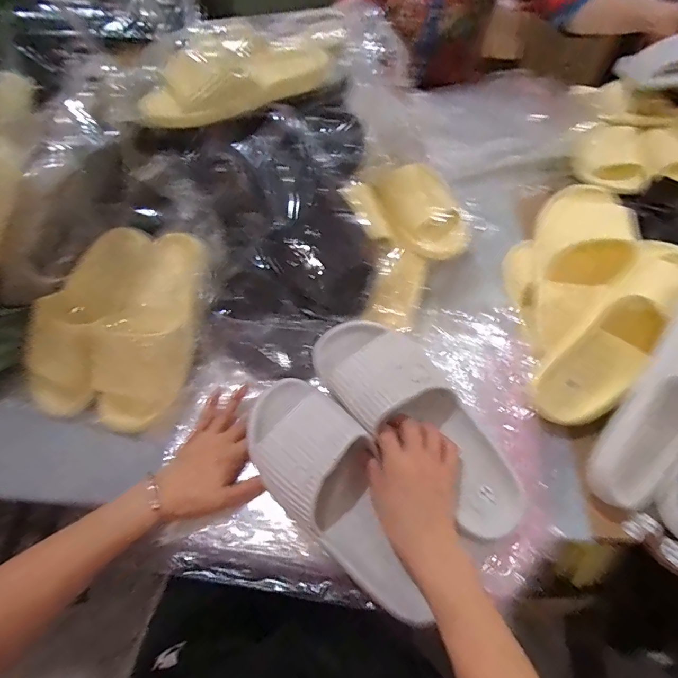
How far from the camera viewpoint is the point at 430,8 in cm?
99.6

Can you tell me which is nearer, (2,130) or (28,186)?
(28,186)

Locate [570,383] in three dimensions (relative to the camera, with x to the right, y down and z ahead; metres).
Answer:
(0.263, 0.051, 0.450)

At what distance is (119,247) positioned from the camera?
523mm

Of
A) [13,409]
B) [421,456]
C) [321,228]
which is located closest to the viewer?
[421,456]

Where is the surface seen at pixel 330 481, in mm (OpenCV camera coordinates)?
(-9, 146, 407)

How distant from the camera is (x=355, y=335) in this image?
17.74 inches

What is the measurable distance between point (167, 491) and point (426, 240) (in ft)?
1.433

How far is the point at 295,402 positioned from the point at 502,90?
2.761 ft

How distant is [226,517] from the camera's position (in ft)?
1.383

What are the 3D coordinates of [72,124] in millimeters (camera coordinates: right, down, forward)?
(-334, -268, 495)

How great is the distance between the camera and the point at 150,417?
48.6 cm

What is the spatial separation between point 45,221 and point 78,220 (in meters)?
0.048

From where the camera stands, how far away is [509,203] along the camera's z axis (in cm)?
71.3

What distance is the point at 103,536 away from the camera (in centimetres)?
37.7

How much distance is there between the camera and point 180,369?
1.583 feet

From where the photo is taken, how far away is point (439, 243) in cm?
54.8

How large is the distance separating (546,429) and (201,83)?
0.580 meters

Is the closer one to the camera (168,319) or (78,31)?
(168,319)

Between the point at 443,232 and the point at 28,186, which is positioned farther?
the point at 443,232

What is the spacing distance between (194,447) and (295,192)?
315 millimetres

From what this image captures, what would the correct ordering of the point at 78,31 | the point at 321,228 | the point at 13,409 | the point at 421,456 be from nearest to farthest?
the point at 421,456, the point at 321,228, the point at 13,409, the point at 78,31

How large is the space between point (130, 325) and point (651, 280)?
0.603 m
